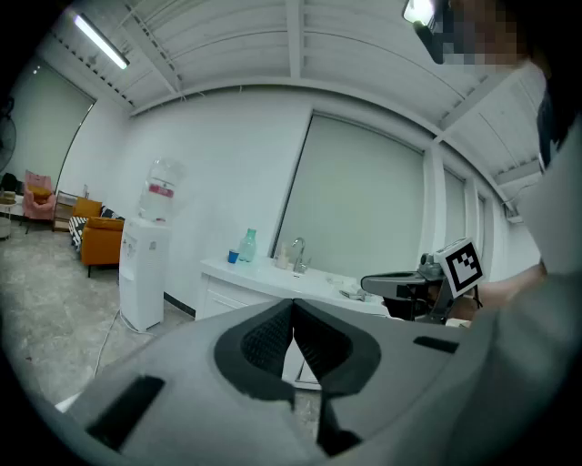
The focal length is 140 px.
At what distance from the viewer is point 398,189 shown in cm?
128.9

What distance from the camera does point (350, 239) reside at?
4.134 feet

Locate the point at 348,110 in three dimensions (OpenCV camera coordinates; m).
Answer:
(0.681, -1.456, 1.258)

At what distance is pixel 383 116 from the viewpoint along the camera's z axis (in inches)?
45.21

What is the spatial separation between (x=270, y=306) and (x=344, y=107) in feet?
6.62

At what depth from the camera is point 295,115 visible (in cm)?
121.7

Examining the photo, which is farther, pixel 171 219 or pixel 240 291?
pixel 171 219

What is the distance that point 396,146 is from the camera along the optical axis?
4.380 feet

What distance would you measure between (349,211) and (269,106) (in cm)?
148.3

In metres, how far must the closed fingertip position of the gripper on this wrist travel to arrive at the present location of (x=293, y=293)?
0.52

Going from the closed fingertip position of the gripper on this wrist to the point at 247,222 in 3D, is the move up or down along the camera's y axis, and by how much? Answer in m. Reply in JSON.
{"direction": "up", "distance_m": 0.133}

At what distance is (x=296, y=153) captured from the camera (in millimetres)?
1169

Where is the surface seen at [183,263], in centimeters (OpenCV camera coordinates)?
(-106.2, 30.9, 112.5)

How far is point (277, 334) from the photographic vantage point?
80 millimetres

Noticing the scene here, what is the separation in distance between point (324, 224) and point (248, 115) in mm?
1486

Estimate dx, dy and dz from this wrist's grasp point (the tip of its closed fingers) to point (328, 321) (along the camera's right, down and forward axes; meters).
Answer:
(0.013, -0.001, -0.040)

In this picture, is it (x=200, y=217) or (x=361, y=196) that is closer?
(x=200, y=217)

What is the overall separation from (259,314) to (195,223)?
55.13 inches

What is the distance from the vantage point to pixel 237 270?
66.7 cm

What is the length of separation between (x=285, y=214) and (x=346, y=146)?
103.2 centimetres

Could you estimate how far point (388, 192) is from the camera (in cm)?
128.9

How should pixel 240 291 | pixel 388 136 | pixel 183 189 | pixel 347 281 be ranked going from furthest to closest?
pixel 388 136, pixel 183 189, pixel 347 281, pixel 240 291

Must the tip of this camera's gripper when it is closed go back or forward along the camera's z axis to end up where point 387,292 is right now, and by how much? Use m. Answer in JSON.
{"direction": "forward", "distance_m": 0.044}

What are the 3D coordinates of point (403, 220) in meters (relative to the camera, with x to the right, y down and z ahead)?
(1.219, -0.123, 1.262)

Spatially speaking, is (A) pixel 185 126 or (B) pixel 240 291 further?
(A) pixel 185 126

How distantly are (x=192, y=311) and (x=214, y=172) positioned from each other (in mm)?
1425

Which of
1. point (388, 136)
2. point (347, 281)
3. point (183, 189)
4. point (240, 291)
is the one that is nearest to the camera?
point (240, 291)
